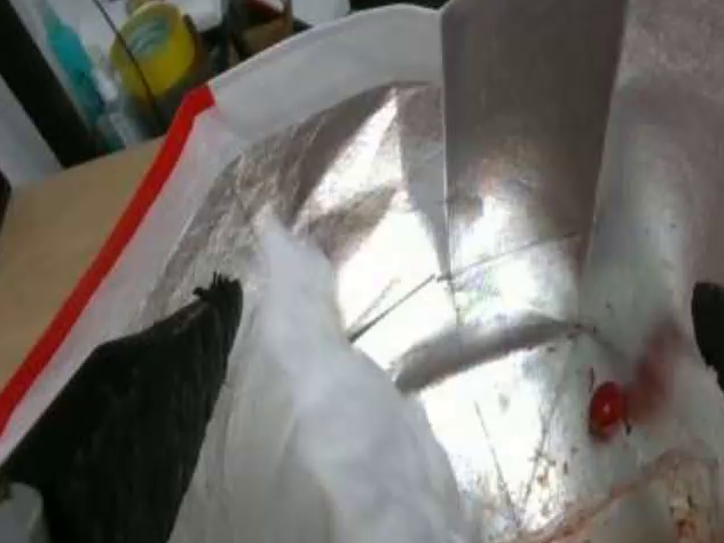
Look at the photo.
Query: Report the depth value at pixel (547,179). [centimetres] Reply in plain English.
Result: I'd say 35 cm.
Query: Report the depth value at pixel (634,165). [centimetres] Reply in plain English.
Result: I'd say 32 cm.
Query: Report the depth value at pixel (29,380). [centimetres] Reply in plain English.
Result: I'd say 19 cm.
